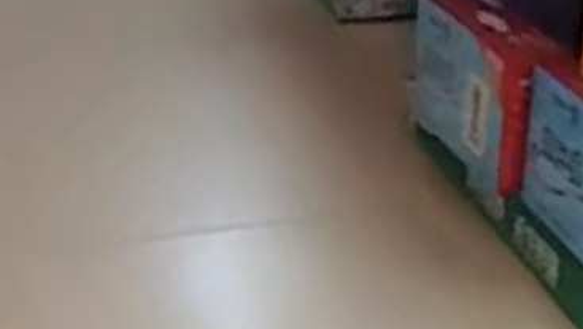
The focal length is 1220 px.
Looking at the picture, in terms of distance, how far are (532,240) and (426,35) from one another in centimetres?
39.2

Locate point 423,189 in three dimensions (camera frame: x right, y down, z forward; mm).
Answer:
(236, 45, 2174)

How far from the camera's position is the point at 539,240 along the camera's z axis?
1.744m

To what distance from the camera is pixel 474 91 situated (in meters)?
1.815

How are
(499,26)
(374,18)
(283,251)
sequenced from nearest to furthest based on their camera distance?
(499,26), (283,251), (374,18)

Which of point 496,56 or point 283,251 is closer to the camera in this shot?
point 496,56

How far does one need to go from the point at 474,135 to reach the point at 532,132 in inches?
5.90

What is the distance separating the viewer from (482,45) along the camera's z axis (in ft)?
5.989

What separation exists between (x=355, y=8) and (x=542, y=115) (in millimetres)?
1067

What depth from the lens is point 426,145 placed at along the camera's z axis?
2.229m

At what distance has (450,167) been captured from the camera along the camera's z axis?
84.82 inches

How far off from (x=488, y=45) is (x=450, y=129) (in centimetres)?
20.6

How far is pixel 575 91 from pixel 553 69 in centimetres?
4.8

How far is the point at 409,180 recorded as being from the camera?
2219 millimetres

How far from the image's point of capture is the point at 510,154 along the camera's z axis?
178.1 cm

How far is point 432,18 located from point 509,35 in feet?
0.528

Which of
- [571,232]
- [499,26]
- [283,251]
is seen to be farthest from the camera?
[283,251]

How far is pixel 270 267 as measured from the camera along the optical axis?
228.3 cm

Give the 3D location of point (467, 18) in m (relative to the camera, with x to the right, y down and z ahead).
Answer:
(0.271, -0.224, 1.859)

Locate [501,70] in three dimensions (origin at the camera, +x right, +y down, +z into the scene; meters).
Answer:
(0.308, -0.137, 1.777)

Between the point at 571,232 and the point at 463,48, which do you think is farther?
the point at 463,48

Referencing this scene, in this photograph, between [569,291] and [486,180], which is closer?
[569,291]

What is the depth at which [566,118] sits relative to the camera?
1.600 m
